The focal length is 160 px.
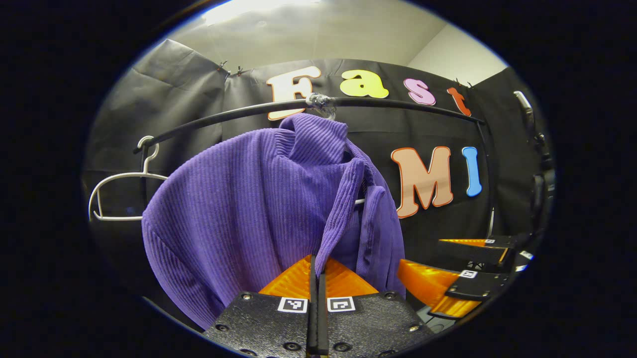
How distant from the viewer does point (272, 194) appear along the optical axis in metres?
0.12

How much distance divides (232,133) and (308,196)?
0.63m

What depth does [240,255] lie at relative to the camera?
0.350 feet

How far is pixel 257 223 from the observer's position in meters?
0.11

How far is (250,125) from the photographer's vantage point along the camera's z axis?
60.7cm

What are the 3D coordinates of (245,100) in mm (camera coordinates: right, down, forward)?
(-355, -454, 629)

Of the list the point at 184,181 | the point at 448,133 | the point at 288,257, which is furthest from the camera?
the point at 448,133

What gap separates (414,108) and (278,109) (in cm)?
23.7

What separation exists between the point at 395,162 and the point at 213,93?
0.86 meters

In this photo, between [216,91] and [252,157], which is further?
[216,91]

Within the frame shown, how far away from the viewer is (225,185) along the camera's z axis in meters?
0.11

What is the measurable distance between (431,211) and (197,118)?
1.02 m

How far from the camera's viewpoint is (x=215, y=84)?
1.700ft

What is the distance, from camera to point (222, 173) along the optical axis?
0.11 metres

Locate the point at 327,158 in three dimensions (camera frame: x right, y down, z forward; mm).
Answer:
(8, -22, 135)

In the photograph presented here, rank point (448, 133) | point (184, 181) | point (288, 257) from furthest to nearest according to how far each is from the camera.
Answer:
point (448, 133) > point (288, 257) > point (184, 181)

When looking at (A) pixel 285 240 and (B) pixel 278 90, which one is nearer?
(A) pixel 285 240

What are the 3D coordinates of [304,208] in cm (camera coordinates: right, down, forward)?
(-1.0, 2.4, 12.4)

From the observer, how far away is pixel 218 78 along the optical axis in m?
0.54

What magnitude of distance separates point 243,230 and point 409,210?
57.1 cm

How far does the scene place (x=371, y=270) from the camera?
0.12 metres

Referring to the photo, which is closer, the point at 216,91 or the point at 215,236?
the point at 215,236

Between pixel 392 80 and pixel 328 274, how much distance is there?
0.90m
